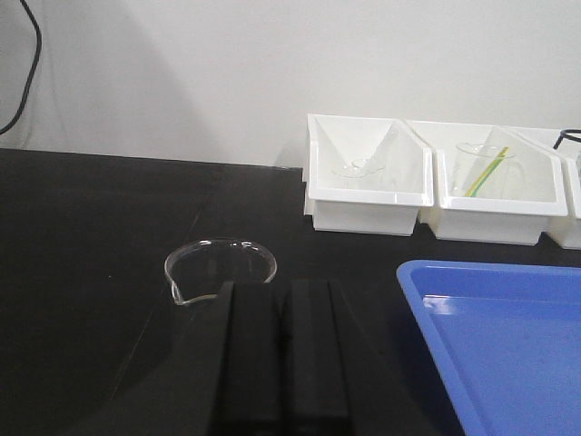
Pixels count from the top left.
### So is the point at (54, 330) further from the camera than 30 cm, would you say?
yes

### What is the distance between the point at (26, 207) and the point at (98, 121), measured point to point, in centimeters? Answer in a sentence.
My estimate is 25.7 cm.

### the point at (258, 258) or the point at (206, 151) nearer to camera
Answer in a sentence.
It looks like the point at (258, 258) is nearer.

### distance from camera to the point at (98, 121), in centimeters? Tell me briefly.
Estimated at 81.7 cm.

